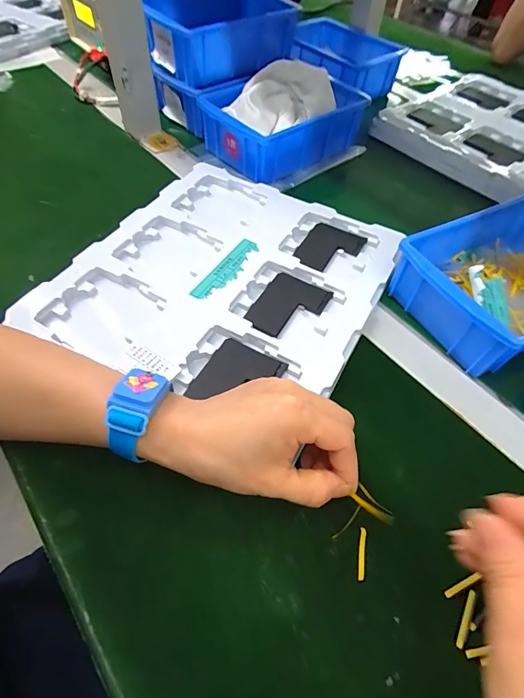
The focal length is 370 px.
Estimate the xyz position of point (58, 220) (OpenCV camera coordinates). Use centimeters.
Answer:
(-25.4, -15.9, 46.0)

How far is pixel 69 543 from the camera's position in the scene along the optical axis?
23.4 cm

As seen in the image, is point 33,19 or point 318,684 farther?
point 33,19

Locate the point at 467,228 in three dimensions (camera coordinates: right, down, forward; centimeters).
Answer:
(20.5, -11.9, 38.4)

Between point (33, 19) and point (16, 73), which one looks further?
point (33, 19)

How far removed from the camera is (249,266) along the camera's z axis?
384 millimetres

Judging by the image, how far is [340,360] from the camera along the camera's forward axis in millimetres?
326

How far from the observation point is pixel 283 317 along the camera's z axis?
356 mm

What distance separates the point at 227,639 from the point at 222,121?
1.690 feet

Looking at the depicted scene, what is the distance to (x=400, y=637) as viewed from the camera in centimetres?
22.1

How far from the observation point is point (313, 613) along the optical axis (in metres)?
0.22

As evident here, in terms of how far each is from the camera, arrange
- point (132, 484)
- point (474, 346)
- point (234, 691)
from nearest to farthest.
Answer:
point (234, 691) < point (132, 484) < point (474, 346)

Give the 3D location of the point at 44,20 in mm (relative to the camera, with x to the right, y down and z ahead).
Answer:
(-453, -681, 784)

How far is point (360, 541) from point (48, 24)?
109.1cm

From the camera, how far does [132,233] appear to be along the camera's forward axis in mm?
401

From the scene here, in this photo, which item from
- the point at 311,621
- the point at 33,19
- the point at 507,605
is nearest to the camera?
the point at 507,605

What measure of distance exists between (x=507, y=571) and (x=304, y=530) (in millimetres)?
123

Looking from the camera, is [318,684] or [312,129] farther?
[312,129]

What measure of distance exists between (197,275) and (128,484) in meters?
0.21

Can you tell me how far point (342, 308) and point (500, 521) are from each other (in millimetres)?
229

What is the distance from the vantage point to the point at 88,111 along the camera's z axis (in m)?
0.59

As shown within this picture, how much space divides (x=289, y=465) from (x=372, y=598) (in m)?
0.10

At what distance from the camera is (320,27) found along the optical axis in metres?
0.71
